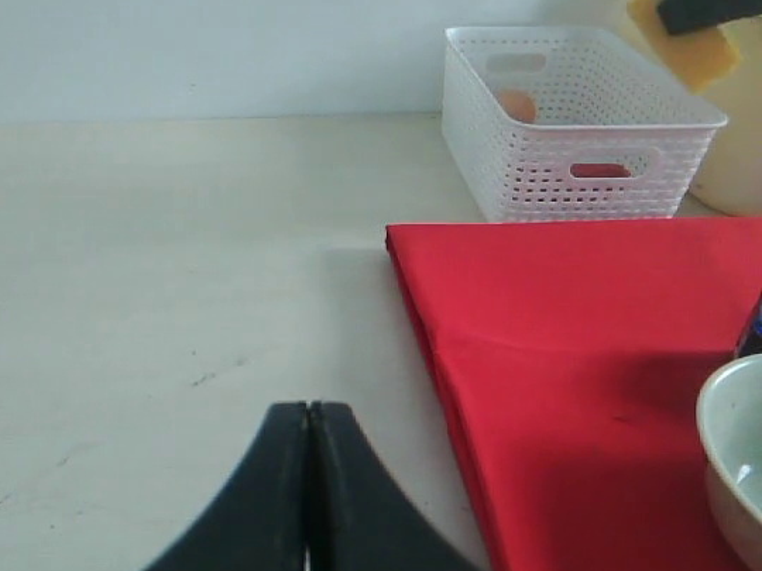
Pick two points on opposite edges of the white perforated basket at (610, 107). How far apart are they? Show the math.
Real size ≈ 22.8 cm
Opposite edges: (442, 124), (723, 124)
Apparent size = 723 - 442 = 281 px
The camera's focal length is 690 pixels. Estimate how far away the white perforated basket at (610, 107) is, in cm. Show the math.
Depth = focal length · real size / apparent size = 690 · 22.8 / 281 = 56.0 cm
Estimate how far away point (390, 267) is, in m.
0.473
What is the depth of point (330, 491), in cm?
8.7
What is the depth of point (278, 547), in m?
0.073
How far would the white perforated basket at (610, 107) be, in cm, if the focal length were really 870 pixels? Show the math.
Depth = focal length · real size / apparent size = 870 · 22.8 / 281 = 70.6 cm
